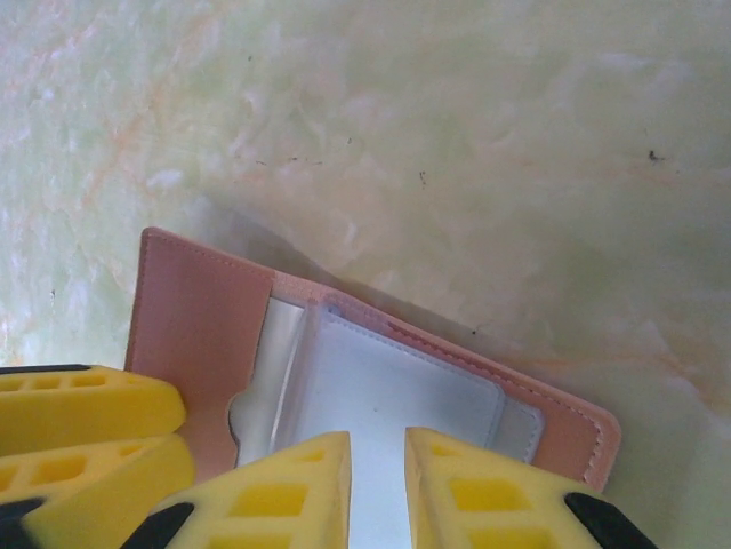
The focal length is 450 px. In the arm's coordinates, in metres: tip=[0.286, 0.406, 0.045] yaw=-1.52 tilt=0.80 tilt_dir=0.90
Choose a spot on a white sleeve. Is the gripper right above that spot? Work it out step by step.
White sleeve: at (388, 389)
Spot straight below the gripper: (433, 424)
Gap right in the picture ≈ -0.013 m
Gap up in the picture ≈ 0.008 m
Picture right, in the arm's axes = (cos(yaw), sin(yaw)) = (cos(-1.52), sin(-1.52)) = (0.051, -0.999)
Picture up, in the arm's axes = (-sin(yaw), cos(yaw)) = (0.999, 0.051)
Move = gap right * picture right + gap up * picture up = -0.013 * (0.051, -0.999) + 0.008 * (0.999, 0.051) = (0.007, 0.013) m
Goal = tip + move = (0.286, 0.406) + (0.007, 0.013) = (0.293, 0.419) m
Distance to move = sqrt(0.007^2 + 0.013^2) = 0.015 m
Lined up (within 0.02 m)? 0.015 < 0.02, so yes
